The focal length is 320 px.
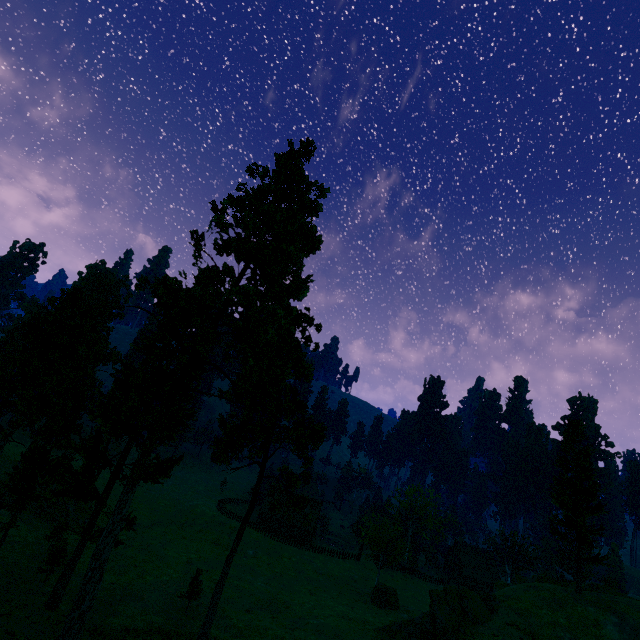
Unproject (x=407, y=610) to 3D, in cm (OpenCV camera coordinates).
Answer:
(1159, 3847, 4238)

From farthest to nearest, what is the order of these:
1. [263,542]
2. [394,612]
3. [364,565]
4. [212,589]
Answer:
[364,565]
[263,542]
[394,612]
[212,589]

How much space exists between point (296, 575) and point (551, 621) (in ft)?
113

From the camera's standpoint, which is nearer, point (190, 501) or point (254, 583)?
point (254, 583)

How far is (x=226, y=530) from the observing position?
54.8 m

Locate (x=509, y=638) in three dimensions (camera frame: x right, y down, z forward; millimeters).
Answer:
(14129, 23748, 23859)

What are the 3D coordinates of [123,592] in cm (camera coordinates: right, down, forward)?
(-1971, 2733, 3209)

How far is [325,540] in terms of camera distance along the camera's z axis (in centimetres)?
7519

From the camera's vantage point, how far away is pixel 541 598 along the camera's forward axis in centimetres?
2972

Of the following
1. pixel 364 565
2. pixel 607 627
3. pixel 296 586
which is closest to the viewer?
pixel 607 627

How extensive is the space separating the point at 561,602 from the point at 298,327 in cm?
3504

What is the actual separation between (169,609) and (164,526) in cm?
2321

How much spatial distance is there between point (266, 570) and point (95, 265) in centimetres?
7713

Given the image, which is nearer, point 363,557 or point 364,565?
point 364,565

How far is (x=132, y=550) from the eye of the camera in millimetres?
41000

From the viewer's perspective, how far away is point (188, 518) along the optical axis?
55.4m

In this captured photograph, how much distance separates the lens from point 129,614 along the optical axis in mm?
28656

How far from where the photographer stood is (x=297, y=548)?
59000mm

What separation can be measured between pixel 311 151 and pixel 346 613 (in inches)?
2003

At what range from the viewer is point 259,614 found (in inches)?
1355

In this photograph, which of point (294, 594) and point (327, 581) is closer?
point (294, 594)

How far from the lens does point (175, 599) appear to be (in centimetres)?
3309

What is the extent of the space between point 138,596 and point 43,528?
62.5 ft
